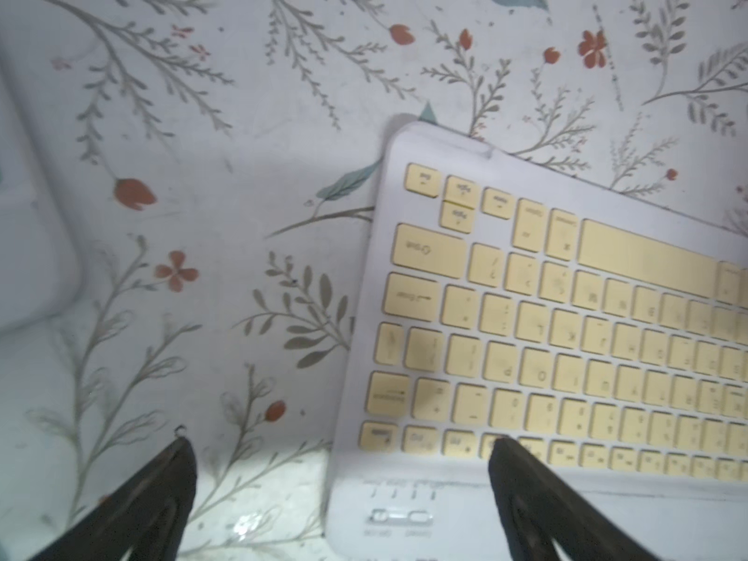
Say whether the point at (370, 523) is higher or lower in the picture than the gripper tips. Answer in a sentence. The point at (370, 523) is lower in the picture.
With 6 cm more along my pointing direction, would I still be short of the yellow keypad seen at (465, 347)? No.
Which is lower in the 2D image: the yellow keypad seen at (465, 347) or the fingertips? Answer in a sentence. In the 2D image, the fingertips appear lower than the yellow keypad seen at (465, 347).
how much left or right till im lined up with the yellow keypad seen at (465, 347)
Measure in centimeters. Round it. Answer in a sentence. Centering the tool tip on the yellow keypad seen at (465, 347) calls for a sideways translation of 4 cm to the right.
